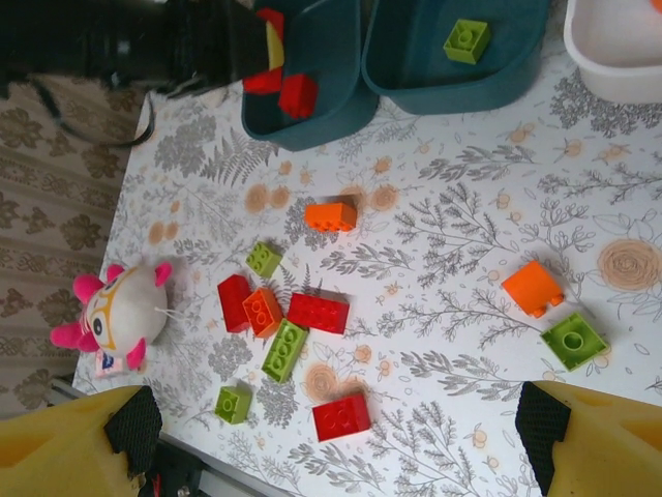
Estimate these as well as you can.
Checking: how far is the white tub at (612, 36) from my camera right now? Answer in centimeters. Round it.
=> Approximately 34cm.
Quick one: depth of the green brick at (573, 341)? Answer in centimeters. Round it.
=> Approximately 29cm.
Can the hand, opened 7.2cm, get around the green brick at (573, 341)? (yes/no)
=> Yes.
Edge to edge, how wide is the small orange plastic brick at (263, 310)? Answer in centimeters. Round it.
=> Approximately 4cm.
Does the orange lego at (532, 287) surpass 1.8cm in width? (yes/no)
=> Yes.
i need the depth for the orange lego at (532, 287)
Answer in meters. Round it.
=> Approximately 0.31m.
